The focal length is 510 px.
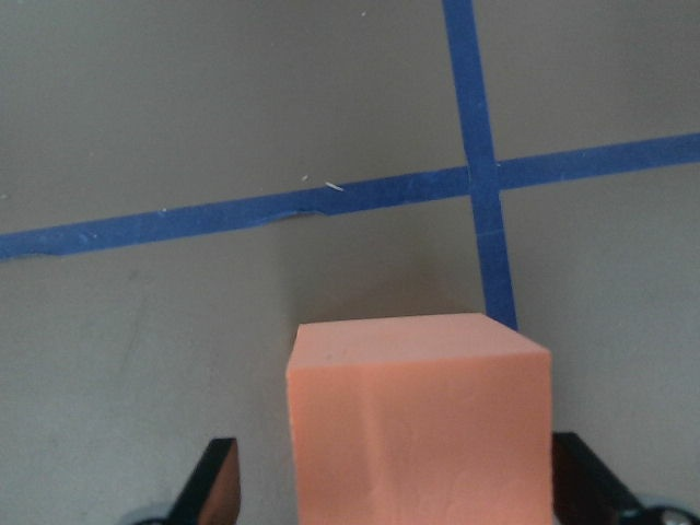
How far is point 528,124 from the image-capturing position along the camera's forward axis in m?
0.171

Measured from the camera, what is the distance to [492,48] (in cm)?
17.0

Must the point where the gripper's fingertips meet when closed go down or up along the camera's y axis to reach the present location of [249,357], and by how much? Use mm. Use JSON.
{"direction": "up", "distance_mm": 26}

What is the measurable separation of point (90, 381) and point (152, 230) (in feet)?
0.182

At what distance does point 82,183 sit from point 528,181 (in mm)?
149

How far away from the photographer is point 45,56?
16.6 centimetres

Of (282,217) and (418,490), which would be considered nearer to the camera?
(418,490)

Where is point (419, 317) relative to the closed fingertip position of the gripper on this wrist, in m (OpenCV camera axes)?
(0.010, -0.040, 0.009)

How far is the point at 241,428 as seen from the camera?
0.173 metres

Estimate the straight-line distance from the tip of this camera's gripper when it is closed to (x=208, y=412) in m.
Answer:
0.063

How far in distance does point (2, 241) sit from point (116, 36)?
7.8 centimetres

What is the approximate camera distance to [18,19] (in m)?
0.165

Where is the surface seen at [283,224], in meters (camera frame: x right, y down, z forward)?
(-0.023, -0.013, 0.170)

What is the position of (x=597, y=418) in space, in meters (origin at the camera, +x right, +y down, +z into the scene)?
(0.086, 0.054, 0.176)

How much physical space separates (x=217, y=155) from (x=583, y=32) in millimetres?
130

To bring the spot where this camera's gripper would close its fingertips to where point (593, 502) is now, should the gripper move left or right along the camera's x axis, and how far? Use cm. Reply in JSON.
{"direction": "right", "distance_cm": 4.0}

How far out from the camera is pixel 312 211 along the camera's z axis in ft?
0.559

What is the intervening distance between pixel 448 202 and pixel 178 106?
0.095 metres

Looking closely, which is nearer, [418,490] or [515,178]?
[418,490]

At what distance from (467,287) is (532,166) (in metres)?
0.046

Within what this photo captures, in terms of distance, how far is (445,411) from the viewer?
111 mm

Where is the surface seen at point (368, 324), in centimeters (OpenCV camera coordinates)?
(0.5, 1.9, 16.3)

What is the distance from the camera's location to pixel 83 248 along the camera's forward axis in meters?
0.169

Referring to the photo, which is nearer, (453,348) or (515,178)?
(453,348)

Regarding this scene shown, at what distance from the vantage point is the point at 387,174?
17.0 cm
